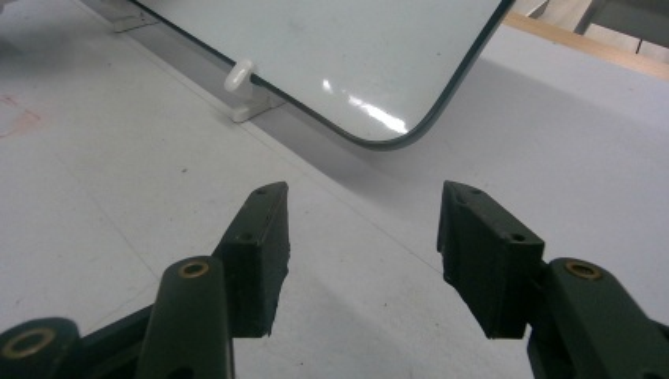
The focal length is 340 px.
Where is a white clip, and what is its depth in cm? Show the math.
Pixel: (261, 100)
Edges: (228, 74), (261, 113)
Apparent size = sqrt((261 - 228)^2 + (113 - 74)^2) = 51 px
Real size ≈ 3.4 cm
Depth = focal length * real size / apparent size = 340 * 3.4 / 51 = 22.7 cm
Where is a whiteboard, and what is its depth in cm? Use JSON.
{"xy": [368, 59], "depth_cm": 18.1}
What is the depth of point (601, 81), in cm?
29.2
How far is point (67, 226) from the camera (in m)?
0.169
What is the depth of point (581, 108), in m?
0.264
